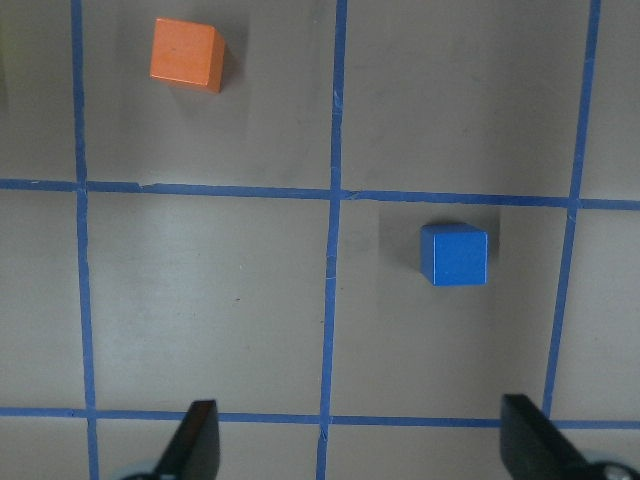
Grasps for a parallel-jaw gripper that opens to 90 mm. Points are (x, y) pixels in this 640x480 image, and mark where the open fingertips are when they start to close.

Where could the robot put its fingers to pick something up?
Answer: [[447, 295], [451, 208]]

